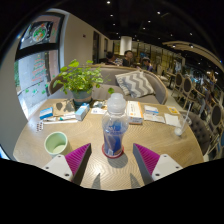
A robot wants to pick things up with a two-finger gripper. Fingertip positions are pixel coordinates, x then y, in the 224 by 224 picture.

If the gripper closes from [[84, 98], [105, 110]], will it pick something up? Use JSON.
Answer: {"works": false, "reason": "finger_hits_object"}

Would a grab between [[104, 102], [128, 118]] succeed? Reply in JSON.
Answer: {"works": true}

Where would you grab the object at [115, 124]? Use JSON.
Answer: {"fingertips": [[100, 117], [132, 105]]}

